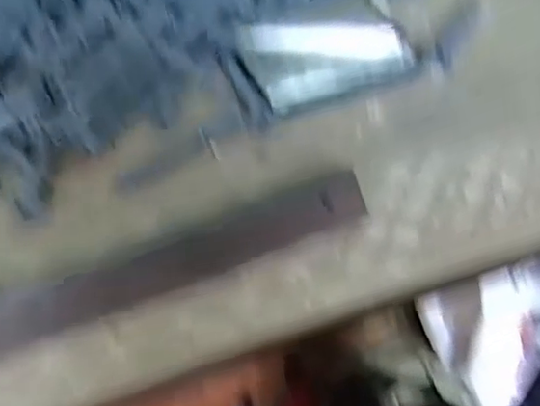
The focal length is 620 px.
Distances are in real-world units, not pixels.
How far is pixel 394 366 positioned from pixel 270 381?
190 mm

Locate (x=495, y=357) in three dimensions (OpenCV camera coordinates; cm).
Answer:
(28.5, 19.6, 78.7)

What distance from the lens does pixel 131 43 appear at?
0.439 metres

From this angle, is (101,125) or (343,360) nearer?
(101,125)

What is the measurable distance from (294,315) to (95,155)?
0.170 meters

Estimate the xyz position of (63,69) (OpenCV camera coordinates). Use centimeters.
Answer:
(-14.0, -9.0, 42.2)

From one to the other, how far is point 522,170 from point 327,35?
0.176 metres

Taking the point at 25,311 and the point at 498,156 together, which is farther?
the point at 498,156

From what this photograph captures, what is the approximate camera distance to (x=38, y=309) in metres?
0.327

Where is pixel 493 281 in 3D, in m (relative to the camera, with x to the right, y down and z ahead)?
(0.270, 0.094, 0.752)

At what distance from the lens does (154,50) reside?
44.2 centimetres

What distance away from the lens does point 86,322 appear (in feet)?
1.089

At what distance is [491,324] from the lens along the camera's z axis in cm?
76.7

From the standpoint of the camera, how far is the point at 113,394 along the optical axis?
32.0 cm

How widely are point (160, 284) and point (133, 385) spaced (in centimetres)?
5.7

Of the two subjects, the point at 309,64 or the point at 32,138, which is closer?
the point at 32,138

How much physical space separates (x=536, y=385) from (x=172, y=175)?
606 millimetres

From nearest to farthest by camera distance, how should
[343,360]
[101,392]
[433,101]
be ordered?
[101,392], [433,101], [343,360]

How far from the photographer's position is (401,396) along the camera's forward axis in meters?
0.915

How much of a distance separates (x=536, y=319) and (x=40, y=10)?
668 mm

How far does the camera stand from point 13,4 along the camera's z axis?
1.428 feet

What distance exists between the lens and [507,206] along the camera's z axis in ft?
1.277

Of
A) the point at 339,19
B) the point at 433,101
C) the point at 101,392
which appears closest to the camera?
the point at 101,392
